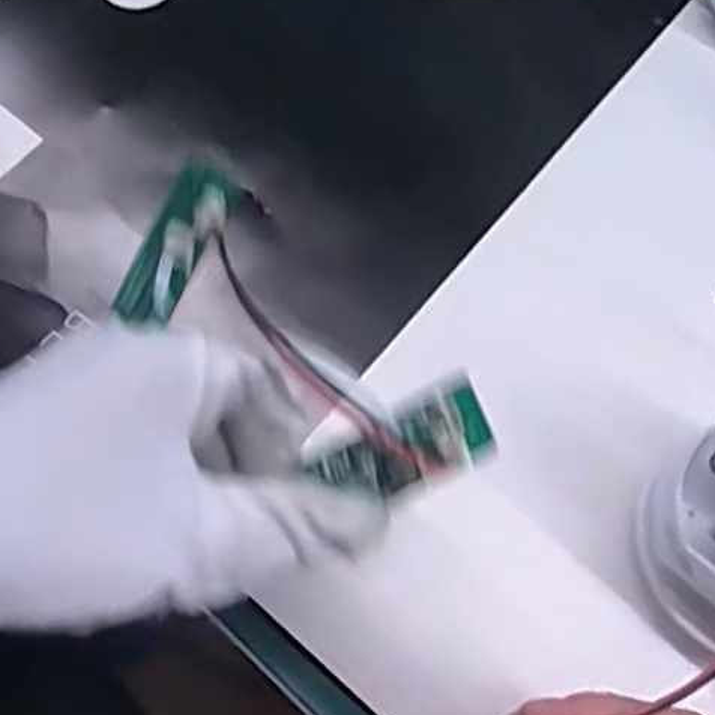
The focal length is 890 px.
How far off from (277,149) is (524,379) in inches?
4.97

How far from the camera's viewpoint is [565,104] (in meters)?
0.350

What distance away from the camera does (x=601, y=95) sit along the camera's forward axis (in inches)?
13.81

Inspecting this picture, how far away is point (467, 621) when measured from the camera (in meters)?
0.284

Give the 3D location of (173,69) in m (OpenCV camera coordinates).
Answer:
(-0.074, -0.115, 0.344)

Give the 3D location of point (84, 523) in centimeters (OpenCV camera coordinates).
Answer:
(-5.9, 3.6, 18.6)

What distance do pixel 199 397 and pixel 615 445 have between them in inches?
6.27

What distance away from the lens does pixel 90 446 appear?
7.45 inches

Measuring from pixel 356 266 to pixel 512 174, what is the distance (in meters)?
0.069

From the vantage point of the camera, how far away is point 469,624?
28.3 centimetres

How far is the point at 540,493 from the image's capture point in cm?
30.3

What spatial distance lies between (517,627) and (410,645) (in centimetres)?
3.4

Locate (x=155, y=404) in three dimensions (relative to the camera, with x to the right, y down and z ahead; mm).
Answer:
(-46, 11, 199)

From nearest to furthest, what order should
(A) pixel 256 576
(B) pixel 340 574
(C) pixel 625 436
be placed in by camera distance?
(A) pixel 256 576 < (B) pixel 340 574 < (C) pixel 625 436

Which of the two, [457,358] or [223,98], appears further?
[223,98]

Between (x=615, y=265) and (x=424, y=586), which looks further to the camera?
(x=615, y=265)

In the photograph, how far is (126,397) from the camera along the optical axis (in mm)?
196

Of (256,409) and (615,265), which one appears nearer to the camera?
(256,409)

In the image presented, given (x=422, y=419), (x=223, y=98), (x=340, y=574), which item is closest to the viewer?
(x=422, y=419)

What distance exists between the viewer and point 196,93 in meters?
0.342

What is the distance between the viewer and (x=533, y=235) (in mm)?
325

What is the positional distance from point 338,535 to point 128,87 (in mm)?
211

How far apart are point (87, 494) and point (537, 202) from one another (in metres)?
0.208
